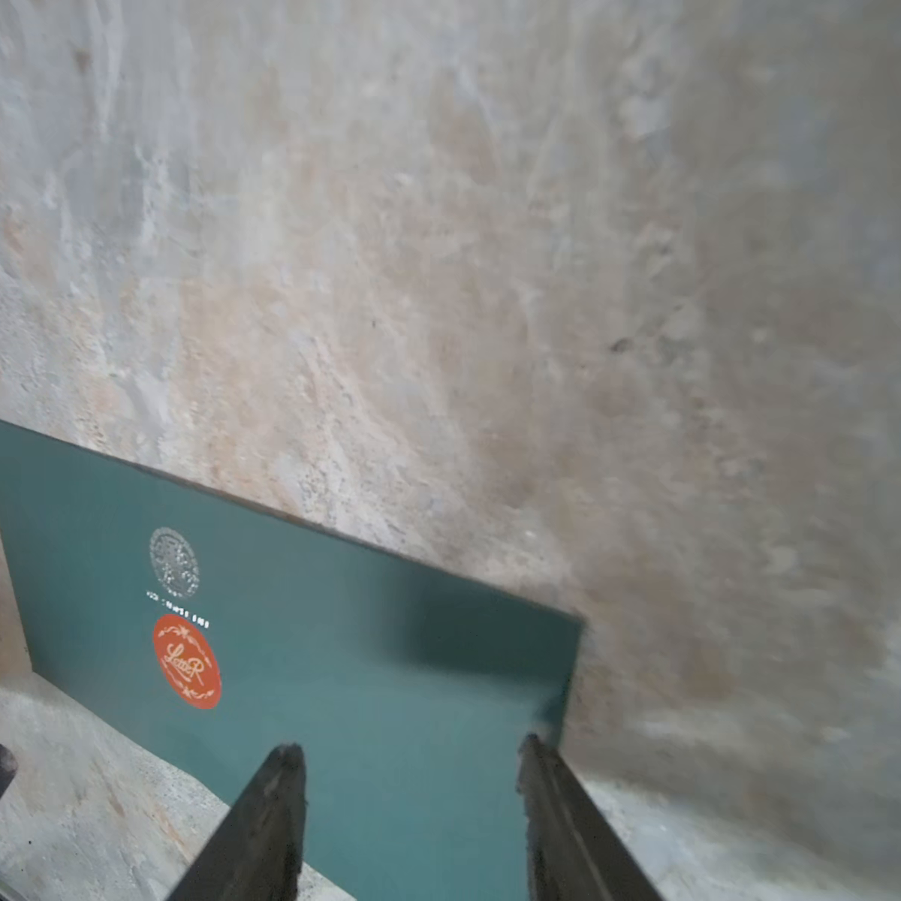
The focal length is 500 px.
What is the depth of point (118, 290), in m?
0.130
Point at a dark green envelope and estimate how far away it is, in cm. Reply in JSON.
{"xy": [378, 658], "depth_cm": 11.9}
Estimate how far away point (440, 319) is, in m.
0.089
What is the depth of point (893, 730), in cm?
7.2
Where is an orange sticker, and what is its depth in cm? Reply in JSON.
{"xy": [182, 649], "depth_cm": 16.2}
